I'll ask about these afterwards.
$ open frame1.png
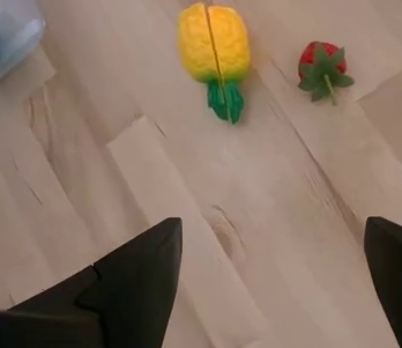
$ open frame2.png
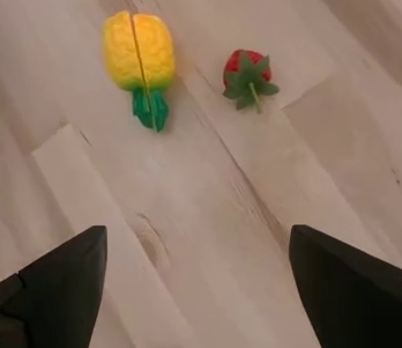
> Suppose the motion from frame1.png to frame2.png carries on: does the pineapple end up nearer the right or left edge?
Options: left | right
left
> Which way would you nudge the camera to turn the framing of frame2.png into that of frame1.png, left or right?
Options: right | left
left
